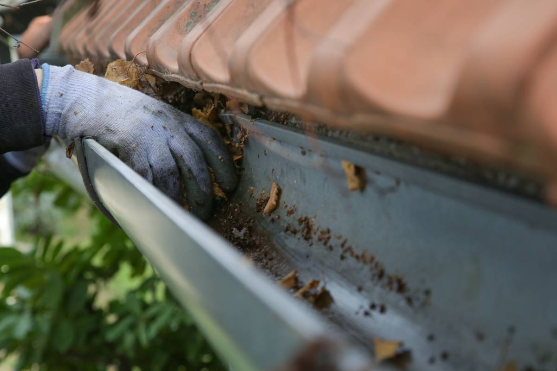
Q: How far back from the lens is the work glove seen at (139, 134)?
A: Close to 69.4 centimeters.
